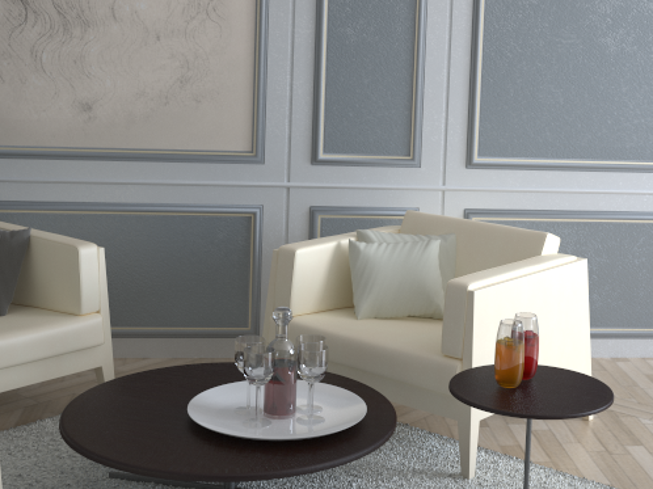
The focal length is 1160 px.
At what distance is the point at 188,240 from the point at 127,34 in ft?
2.59

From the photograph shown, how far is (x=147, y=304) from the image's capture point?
14.5ft

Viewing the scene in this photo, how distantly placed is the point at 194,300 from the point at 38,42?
1.10 m

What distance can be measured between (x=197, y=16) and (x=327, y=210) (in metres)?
0.86

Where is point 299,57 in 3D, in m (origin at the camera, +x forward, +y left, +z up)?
(4.28, 0.10, 0.69)

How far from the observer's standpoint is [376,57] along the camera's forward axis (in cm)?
429

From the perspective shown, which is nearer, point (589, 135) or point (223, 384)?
point (223, 384)

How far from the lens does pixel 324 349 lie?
310cm

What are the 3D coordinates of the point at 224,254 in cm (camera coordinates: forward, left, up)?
(440, 38, -4)

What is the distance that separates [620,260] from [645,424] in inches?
33.5

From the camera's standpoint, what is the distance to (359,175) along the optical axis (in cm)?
437

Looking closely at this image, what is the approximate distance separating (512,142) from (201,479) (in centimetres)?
212

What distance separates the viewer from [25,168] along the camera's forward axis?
14.1 feet

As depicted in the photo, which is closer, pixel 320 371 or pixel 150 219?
pixel 320 371

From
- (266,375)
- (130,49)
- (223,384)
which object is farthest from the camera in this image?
(130,49)

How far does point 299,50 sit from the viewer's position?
4.27 metres

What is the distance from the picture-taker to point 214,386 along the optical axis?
3386 mm

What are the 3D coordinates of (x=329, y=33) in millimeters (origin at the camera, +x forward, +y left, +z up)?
(4261, -10, 780)

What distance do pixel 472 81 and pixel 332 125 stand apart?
1.82 feet

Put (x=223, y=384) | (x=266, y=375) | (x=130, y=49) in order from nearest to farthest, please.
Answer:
(x=266, y=375) < (x=223, y=384) < (x=130, y=49)

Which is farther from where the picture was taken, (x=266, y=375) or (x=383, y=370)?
(x=383, y=370)

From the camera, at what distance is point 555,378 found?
9.93 ft

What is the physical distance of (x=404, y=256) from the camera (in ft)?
12.6
